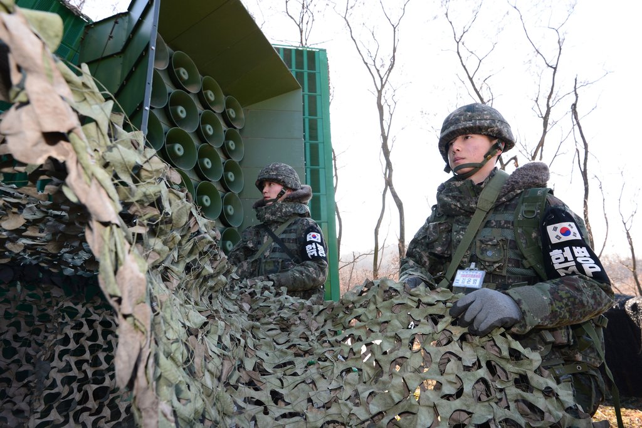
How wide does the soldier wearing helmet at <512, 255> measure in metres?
0.58 metres

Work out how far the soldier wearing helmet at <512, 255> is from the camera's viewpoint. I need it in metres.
1.77 metres

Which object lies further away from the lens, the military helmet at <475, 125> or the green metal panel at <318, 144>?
the green metal panel

